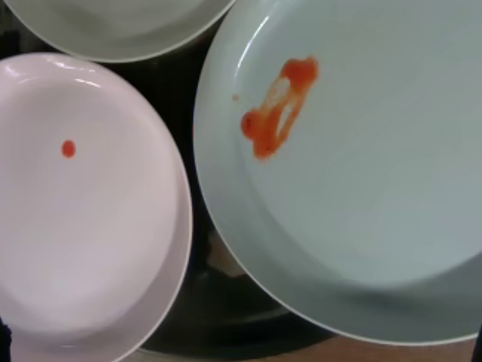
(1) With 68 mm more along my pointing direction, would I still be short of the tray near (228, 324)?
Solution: Yes
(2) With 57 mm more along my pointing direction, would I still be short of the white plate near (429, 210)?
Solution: Yes
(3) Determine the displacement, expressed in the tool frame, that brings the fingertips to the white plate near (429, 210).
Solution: Right by 90 mm, down by 44 mm, forward by 128 mm
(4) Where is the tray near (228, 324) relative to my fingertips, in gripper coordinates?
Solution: Left by 7 mm, down by 131 mm, forward by 146 mm
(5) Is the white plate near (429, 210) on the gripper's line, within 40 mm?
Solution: No
